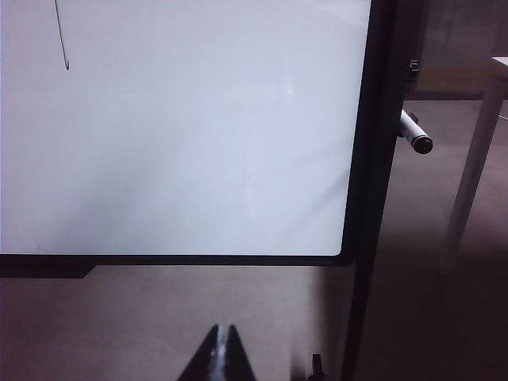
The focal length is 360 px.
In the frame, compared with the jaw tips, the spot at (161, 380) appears lower.
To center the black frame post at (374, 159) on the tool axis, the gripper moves 12.1 cm right and 8.3 cm down.
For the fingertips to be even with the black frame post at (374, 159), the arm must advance 26.8 cm.
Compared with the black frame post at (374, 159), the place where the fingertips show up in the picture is lower.
